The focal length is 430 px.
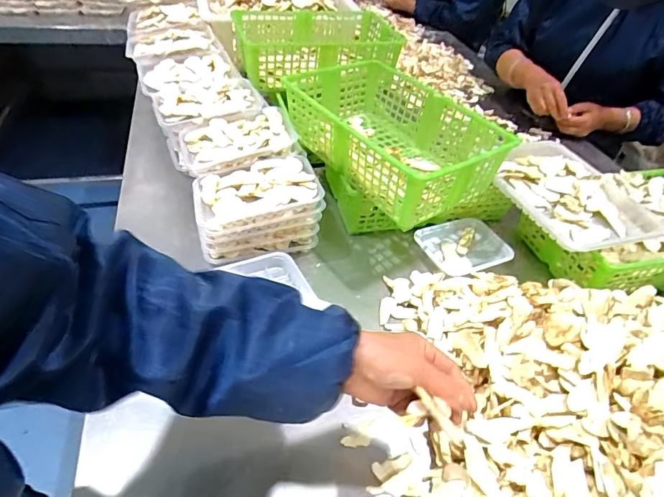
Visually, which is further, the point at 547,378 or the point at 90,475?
the point at 547,378

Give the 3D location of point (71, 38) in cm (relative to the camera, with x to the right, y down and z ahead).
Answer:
(-86.4, -69.7, 142.1)

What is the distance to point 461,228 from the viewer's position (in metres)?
0.756

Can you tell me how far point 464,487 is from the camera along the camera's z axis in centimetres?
44.0

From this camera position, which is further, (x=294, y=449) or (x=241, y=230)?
(x=241, y=230)

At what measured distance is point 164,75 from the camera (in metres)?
0.863

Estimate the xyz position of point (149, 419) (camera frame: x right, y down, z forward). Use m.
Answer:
(-0.212, 0.198, 0.497)

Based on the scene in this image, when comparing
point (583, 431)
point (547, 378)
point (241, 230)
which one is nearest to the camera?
point (583, 431)

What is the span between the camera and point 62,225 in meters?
0.261

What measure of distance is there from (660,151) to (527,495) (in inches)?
61.27

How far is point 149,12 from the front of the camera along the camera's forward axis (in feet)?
3.438

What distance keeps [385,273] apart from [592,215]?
31.7cm

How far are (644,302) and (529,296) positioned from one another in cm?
15.5

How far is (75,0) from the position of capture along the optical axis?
139.4cm

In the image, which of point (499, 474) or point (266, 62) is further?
point (266, 62)

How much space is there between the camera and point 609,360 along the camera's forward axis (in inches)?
18.23

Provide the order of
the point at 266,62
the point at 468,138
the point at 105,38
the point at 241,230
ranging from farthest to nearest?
the point at 105,38
the point at 266,62
the point at 468,138
the point at 241,230

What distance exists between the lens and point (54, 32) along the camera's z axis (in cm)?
139.4

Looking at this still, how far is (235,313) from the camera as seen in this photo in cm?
31.2

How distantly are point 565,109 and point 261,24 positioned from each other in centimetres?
72.0

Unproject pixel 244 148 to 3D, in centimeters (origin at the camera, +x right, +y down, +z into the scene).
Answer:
(-13.9, -16.0, 68.2)

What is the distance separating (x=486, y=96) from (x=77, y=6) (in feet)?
4.345

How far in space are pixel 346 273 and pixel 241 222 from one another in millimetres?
188
